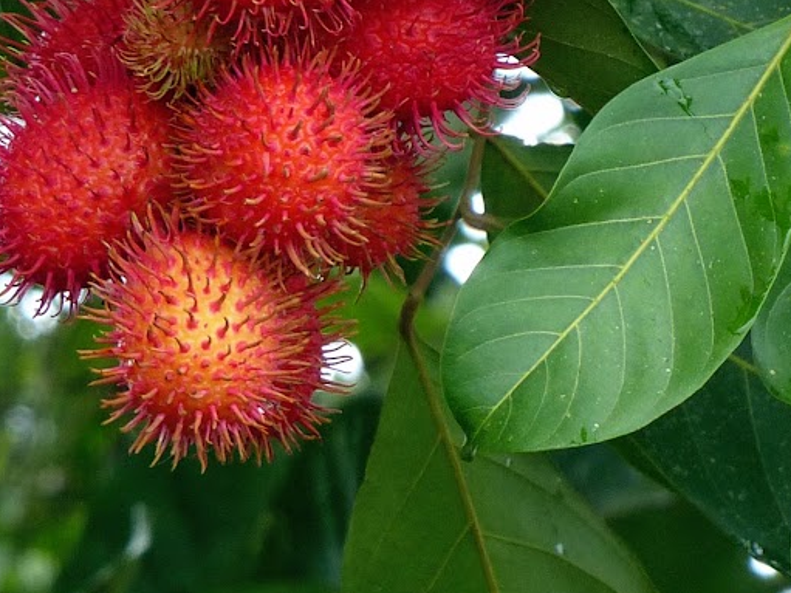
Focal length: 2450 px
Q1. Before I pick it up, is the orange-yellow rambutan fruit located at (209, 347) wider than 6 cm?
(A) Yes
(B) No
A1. (B)

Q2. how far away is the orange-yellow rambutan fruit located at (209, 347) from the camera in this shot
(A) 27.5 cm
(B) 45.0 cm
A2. (B)

